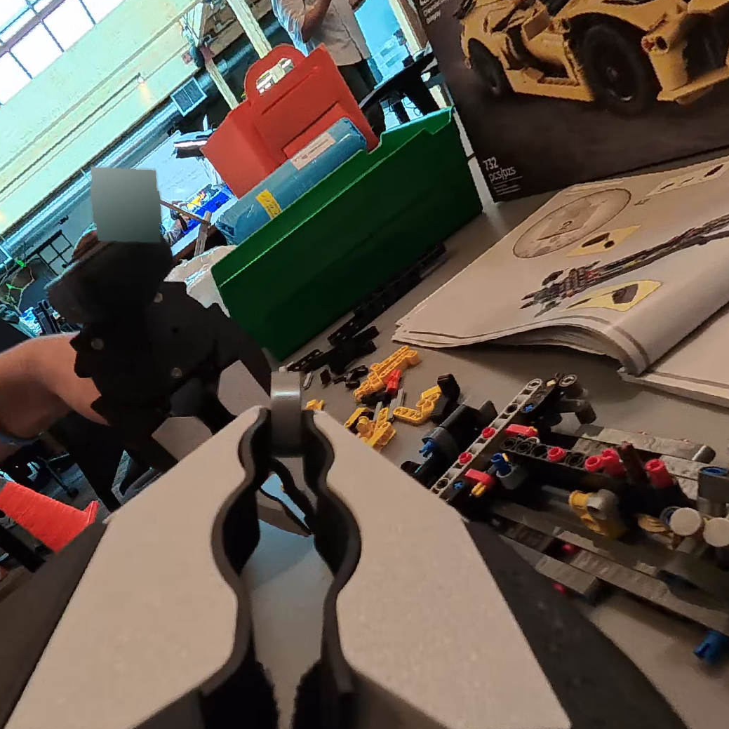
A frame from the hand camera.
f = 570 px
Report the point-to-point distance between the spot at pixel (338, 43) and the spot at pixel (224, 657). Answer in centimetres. 349.3 centimetres.
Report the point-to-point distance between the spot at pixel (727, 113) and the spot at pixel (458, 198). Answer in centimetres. 24.2 centimetres.
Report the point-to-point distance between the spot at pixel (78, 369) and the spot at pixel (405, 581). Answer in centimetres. 25.5 centimetres.
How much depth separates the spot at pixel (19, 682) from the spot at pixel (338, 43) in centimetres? 311.7 centimetres.
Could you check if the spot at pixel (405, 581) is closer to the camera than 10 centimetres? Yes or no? Yes.
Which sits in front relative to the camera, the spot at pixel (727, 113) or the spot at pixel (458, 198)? The spot at pixel (727, 113).
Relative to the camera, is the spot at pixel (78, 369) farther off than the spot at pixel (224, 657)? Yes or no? Yes.
